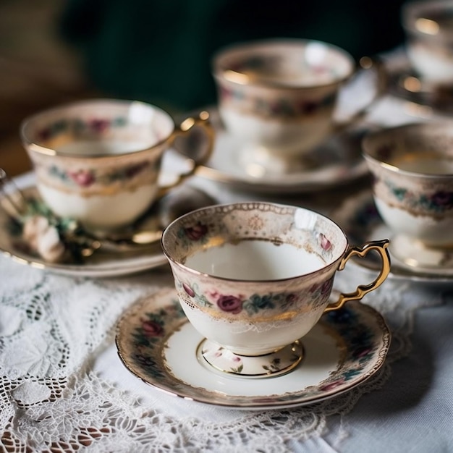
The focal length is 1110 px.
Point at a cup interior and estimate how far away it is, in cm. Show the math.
Pixel: (253, 242)
Edges: (162, 242), (346, 242)
Size in the image = 346 - 162 = 184 px
True size ≈ 10.0 cm
Depth = focal length · true size / size in the image = 1110 · 10.0 / 184 = 60.3 cm
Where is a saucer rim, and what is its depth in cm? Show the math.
Pixel: (226, 398)
Edges: (117, 352), (380, 367)
Size in the image = √((380 - 117)² + (367 - 352)²) = 263 px
True size ≈ 13.4 cm
Depth = focal length · true size / size in the image = 1110 · 13.4 / 263 = 56.6 cm
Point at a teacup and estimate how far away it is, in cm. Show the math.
Pixel: (260, 278)
Edges: (175, 284), (388, 267)
Size in the image = √((388 - 175)² + (284 - 267)²) = 214 px
True size ≈ 11.0 cm
Depth = focal length · true size / size in the image = 1110 · 11.0 / 214 = 57.1 cm
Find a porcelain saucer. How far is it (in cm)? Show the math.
Pixel: (194, 379)
Edges: (118, 353), (383, 362)
Size in the image = √((383 - 118)² + (362 - 353)²) = 265 px
True size ≈ 13.7 cm
Depth = focal length · true size / size in the image = 1110 · 13.7 / 265 = 57.4 cm
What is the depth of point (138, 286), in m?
0.664
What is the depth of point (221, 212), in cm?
61.0
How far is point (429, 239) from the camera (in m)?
0.678
